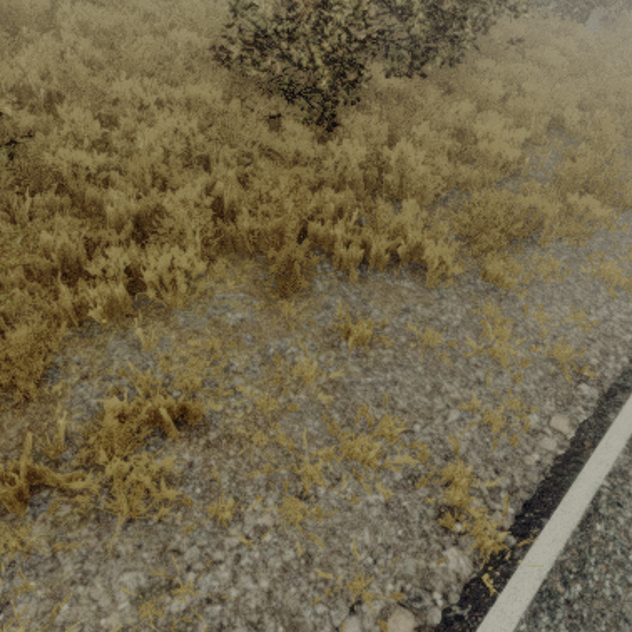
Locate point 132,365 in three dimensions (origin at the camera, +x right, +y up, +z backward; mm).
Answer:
(-1382, -360, -4282)

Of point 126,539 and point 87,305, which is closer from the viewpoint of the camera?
point 126,539

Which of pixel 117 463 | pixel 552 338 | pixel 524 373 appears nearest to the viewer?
pixel 117 463

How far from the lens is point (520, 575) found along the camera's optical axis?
3.58m

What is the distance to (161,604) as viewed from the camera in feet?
10.7

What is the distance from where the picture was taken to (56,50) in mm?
7266

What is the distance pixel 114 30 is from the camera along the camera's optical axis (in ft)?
25.3

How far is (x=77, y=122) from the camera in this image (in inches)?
226

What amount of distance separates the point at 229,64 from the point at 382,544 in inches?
259

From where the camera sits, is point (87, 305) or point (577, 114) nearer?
point (87, 305)

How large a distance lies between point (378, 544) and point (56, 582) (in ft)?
6.38

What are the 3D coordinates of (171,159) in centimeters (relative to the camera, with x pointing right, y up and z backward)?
(-145, 161, -551)

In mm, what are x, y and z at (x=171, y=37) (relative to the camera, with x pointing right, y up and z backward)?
(-2112, 4160, -7926)

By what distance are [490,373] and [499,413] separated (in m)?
0.45

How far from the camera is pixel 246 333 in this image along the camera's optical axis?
4755 millimetres

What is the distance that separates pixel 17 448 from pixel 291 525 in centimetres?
186

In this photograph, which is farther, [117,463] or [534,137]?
[534,137]

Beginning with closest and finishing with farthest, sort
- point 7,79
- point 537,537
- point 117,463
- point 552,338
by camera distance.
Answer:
1. point 117,463
2. point 537,537
3. point 552,338
4. point 7,79

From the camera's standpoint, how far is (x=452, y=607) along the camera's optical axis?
137 inches

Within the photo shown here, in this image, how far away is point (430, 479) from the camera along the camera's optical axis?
162 inches

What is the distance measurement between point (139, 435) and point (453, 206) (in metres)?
4.95

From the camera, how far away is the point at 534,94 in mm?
10100

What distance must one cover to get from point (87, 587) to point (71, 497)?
57cm
